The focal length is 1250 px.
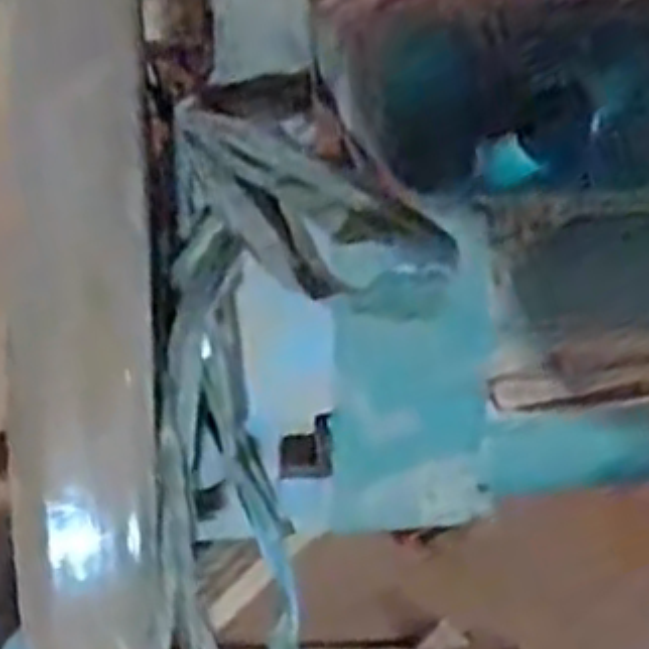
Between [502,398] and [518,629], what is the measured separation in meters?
0.294

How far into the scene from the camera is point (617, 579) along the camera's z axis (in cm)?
62.5

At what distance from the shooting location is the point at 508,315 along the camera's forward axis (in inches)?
14.17

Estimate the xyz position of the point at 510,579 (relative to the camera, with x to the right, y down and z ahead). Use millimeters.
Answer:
(92, 127, 623)

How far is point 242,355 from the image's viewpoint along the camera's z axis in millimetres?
351

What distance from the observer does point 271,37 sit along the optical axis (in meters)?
0.350

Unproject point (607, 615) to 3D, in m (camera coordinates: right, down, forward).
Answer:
(0.139, 0.143, 0.618)

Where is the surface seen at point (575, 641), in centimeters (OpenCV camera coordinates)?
(12.3, 15.6, 61.4)

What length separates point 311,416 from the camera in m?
0.355

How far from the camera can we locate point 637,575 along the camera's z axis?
626 millimetres

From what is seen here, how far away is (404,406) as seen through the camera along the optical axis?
1.168 ft

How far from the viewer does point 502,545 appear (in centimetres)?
62.6

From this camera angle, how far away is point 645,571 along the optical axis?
627 millimetres
